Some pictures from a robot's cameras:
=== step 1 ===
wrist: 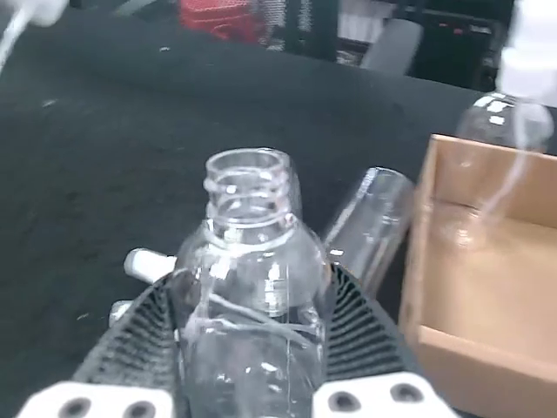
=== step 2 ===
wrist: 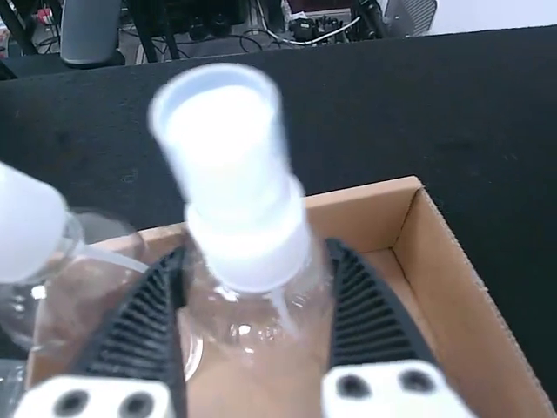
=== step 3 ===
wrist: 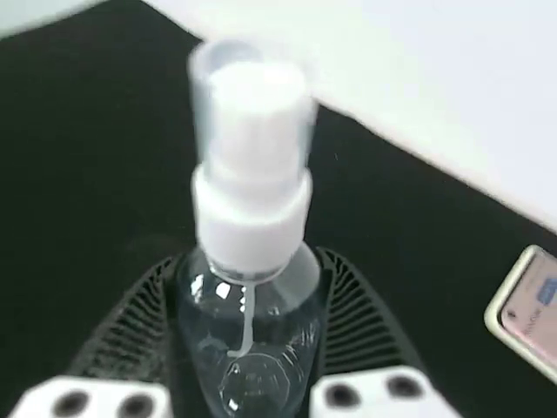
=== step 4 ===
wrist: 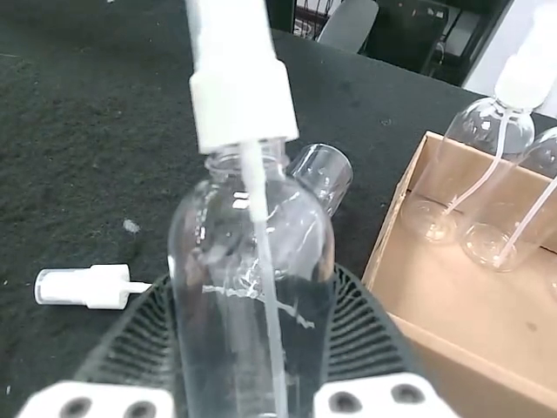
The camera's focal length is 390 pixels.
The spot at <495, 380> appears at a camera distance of six inches.
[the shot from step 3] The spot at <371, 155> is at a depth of twelve inches.
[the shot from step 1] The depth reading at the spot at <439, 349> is six inches.
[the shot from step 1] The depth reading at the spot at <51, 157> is thirteen inches.
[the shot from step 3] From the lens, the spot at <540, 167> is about eleven inches away.
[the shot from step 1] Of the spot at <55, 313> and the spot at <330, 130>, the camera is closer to the spot at <55, 313>.
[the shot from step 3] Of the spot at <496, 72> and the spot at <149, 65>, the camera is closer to the spot at <496, 72>.
